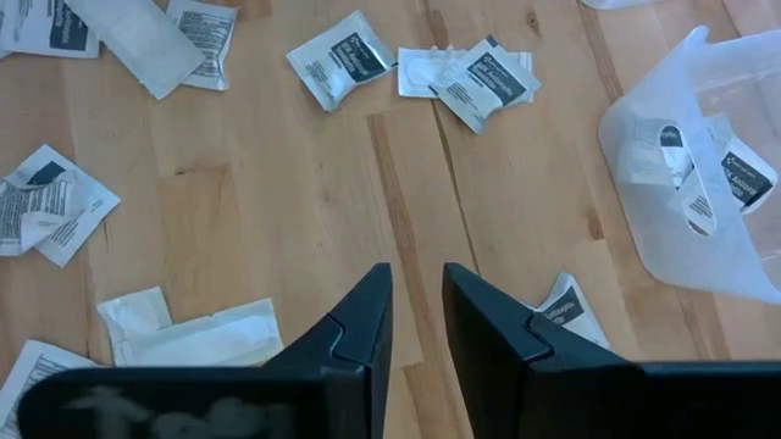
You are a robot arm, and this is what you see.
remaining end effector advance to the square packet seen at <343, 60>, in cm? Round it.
18cm
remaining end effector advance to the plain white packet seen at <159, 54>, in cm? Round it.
17cm
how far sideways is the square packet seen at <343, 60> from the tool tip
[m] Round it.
left 0.04m
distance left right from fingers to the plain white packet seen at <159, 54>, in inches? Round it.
left 6in
